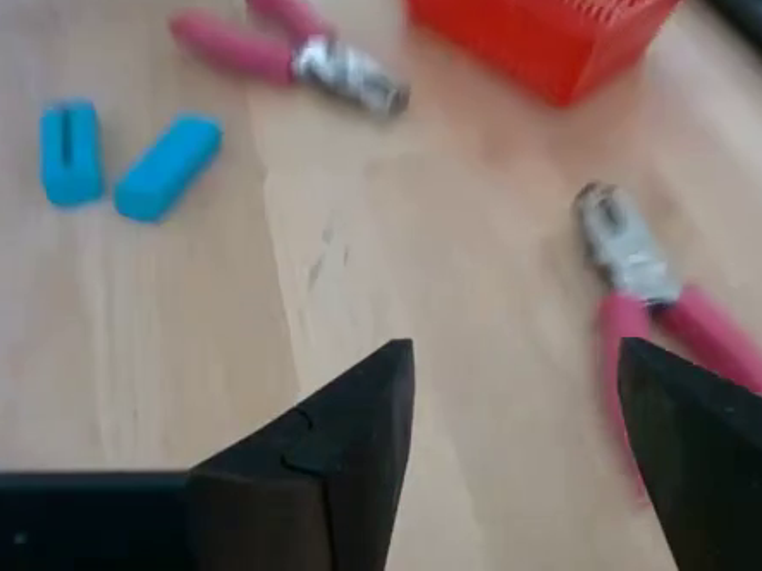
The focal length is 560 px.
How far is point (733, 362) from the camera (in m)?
0.208
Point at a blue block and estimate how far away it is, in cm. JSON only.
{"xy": [174, 160], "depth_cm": 24.9}
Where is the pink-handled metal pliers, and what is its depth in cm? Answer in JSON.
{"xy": [308, 57], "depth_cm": 28.9}
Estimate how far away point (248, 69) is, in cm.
29.3
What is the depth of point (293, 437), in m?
0.066
